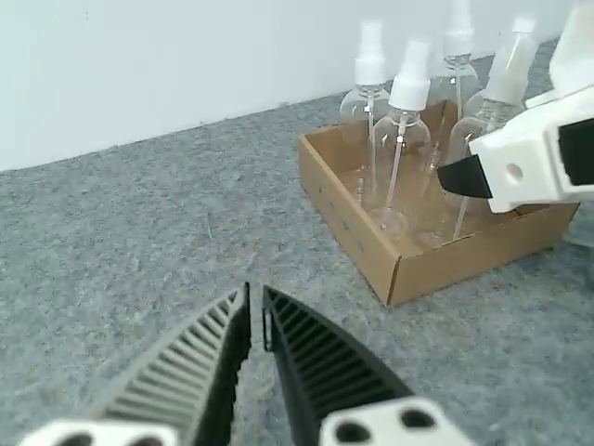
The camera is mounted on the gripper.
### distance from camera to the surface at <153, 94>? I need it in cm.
45.8 cm

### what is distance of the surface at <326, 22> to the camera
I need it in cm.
48.8 cm

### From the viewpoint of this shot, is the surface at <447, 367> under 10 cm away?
No

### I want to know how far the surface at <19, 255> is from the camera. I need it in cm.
33.1 cm

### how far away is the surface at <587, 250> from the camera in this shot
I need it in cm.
27.7 cm

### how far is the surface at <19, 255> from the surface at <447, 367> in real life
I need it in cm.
32.3 cm

